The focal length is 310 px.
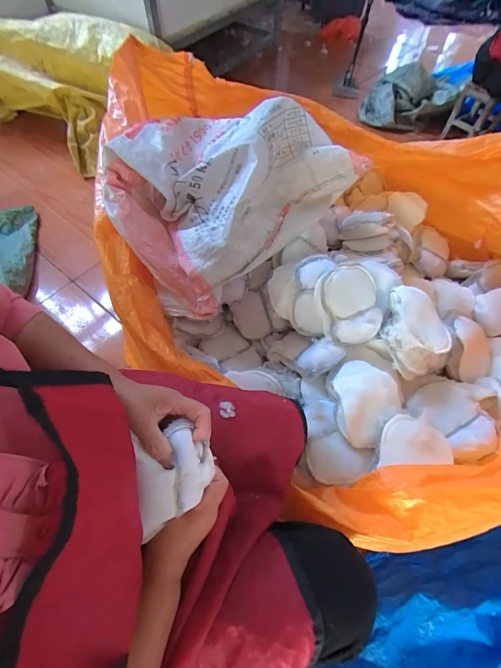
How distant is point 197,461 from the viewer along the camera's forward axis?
0.350m

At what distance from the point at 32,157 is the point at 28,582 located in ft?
5.570

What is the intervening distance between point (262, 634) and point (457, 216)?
3.840 feet

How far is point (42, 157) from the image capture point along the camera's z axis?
1365 mm

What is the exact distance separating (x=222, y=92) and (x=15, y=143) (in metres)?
1.146

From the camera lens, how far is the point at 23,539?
0.643 feet

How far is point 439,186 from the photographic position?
101.9cm

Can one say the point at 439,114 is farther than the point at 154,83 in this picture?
Yes

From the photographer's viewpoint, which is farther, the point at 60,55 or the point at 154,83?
the point at 60,55

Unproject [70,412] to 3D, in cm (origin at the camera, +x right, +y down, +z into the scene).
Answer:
(-14.7, 6.4, 25.1)

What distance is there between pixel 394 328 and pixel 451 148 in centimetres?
66.6

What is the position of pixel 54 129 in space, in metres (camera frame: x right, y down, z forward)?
(-0.909, -0.950, 1.431)

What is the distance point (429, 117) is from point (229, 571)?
2.057m

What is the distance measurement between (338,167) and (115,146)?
0.496 meters

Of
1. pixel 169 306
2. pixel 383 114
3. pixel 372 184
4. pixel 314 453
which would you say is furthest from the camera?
pixel 383 114

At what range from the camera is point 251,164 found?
633 millimetres

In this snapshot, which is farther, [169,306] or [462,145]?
[462,145]

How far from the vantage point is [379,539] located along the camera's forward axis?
0.492 m

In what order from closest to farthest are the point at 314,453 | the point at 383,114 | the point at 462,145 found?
the point at 314,453
the point at 462,145
the point at 383,114

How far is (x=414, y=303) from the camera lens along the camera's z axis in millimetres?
674

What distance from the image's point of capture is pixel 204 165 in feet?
2.157

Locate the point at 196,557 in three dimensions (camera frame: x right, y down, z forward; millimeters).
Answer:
(-64, 262, 360)

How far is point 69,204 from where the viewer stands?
1.248 metres
